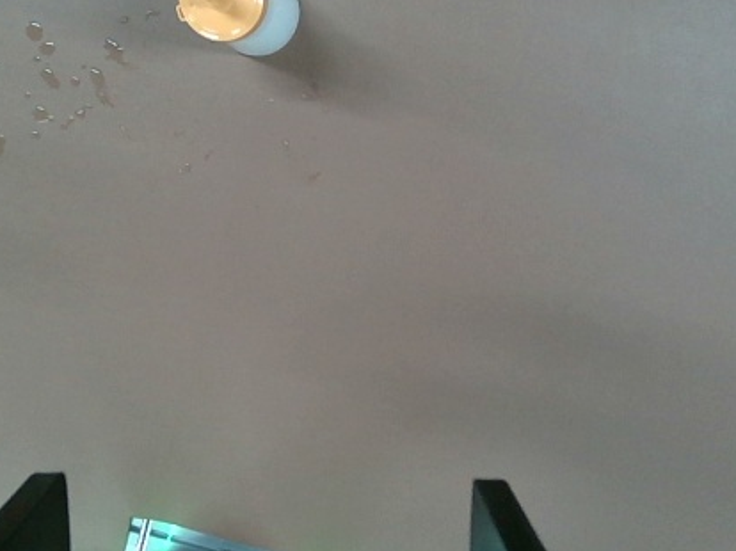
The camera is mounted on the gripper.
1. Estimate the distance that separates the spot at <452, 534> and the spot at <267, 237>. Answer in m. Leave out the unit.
0.361
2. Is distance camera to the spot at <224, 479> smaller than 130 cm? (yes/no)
Yes.
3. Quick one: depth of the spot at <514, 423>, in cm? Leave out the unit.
68.3
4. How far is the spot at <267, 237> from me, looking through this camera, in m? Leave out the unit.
0.621
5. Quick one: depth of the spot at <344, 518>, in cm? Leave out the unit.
71.3
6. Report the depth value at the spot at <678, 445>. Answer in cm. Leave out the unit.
69.3
